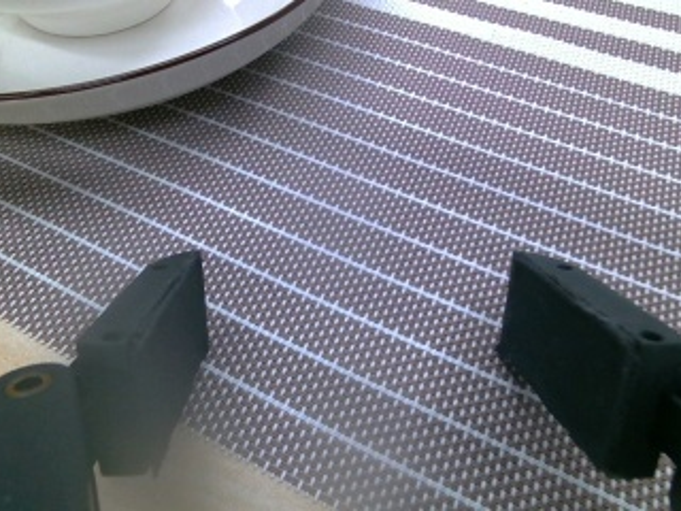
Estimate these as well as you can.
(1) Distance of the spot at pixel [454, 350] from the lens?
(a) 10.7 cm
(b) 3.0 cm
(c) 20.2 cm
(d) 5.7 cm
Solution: (a)
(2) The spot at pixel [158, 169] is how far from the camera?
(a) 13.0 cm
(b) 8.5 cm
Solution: (a)
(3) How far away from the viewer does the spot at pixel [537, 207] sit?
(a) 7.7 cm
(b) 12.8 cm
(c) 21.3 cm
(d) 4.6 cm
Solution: (b)
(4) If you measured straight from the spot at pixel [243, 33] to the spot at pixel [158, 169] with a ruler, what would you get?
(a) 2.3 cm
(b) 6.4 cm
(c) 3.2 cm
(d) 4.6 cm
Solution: (d)
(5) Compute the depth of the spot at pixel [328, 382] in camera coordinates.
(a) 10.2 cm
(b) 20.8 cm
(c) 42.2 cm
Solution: (a)
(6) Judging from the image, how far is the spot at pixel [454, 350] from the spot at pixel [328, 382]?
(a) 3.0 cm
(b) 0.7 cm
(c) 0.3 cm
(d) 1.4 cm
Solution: (a)
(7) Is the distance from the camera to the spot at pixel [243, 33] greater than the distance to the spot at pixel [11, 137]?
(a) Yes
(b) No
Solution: (b)
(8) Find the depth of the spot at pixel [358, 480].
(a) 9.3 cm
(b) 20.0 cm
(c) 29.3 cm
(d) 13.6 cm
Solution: (a)
